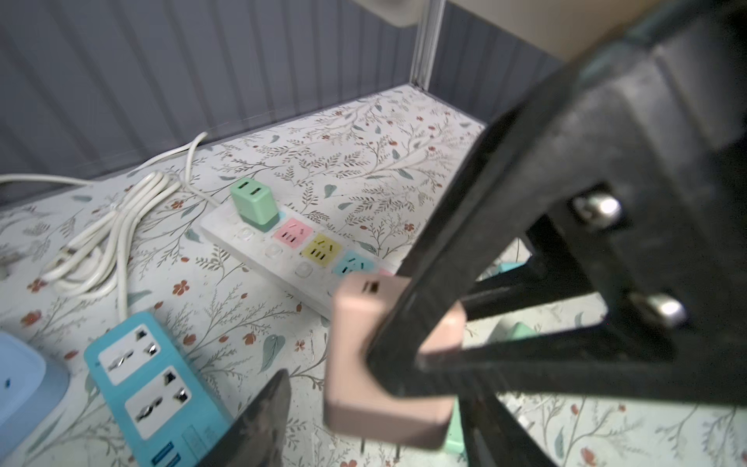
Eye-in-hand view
To narrow the gap between the white power strip seen at (302, 255) and the teal power strip seen at (172, 417) by nudging only the teal power strip seen at (172, 417), which side of the teal power strip seen at (172, 417) do you touch, left or right, in the camera's view?
left

Making a collage where they overlap and the real depth order is kept, which of the pinkish-beige plug seen at (364, 412) or the green plug seen at (253, 200) goes behind?
the green plug

Scanning the image from right to left, is the teal power strip seen at (172, 417) passed before the pinkish-beige plug seen at (364, 412)?
no

In a camera frame with z pointing forward, is the z-offset from the green plug seen at (253, 200) to the pinkish-beige plug seen at (364, 412) positive or negative?
negative

